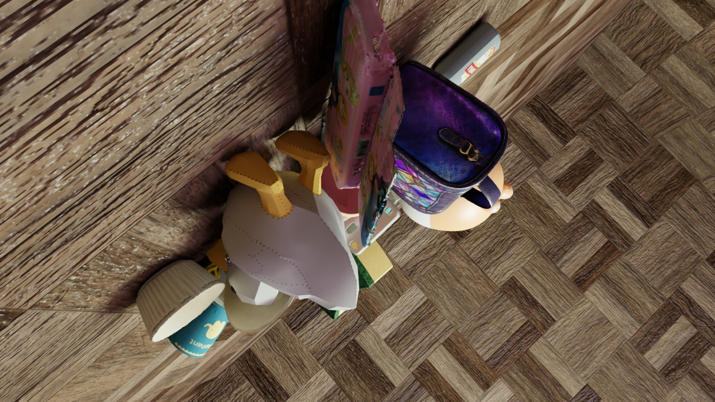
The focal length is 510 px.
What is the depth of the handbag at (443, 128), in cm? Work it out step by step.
Edge pixels: (426, 66), (426, 214)
Actual span ≈ 21.3 cm
Span in the image = 214 - 66 = 148 px
Depth = focal length × actual span / span in the image = 510 × 21.3 / 148 = 73.4 cm
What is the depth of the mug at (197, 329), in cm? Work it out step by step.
Edge pixels: (174, 347), (224, 307)
Actual span ≈ 11.3 cm
Span in the image = √((224 - 174)² + (347 - 307)²) = 64 px
Depth = focal length × actual span / span in the image = 510 × 11.3 / 64 = 90.0 cm
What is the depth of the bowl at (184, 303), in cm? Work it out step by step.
Edge pixels: (150, 338), (223, 281)
Actual span ≈ 12.4 cm
Span in the image = √((223 - 150)² + (338 - 281)²) = 93 px
Depth = focal length × actual span / span in the image = 510 × 12.4 / 93 = 68.0 cm
